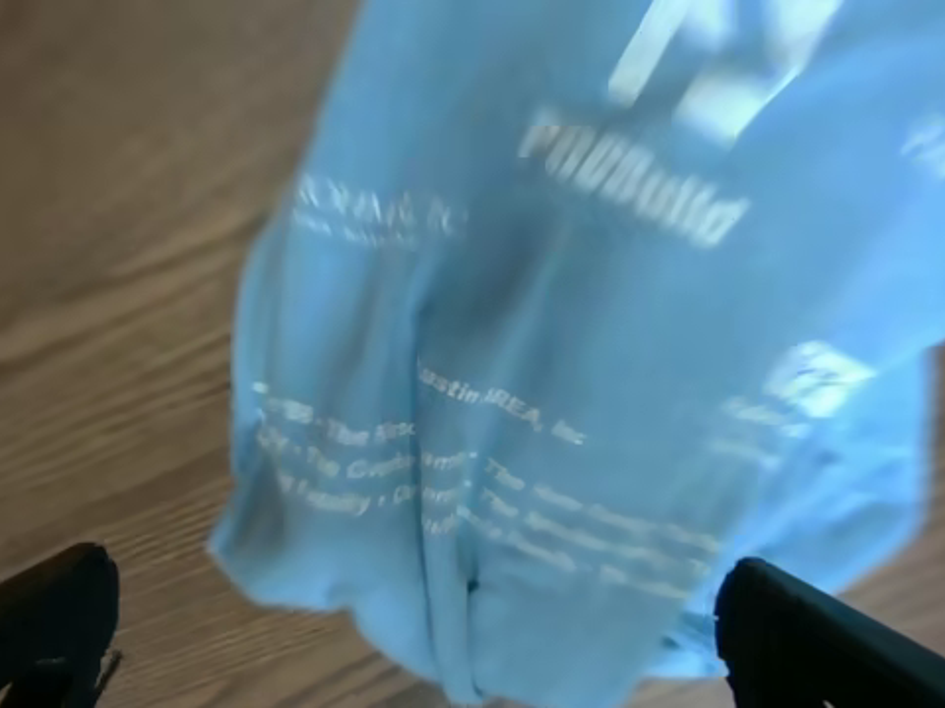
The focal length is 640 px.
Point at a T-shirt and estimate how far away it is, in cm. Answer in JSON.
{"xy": [617, 374], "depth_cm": 15.9}
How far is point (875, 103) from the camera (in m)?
0.142
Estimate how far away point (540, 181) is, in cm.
14.9
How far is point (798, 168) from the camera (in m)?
0.146
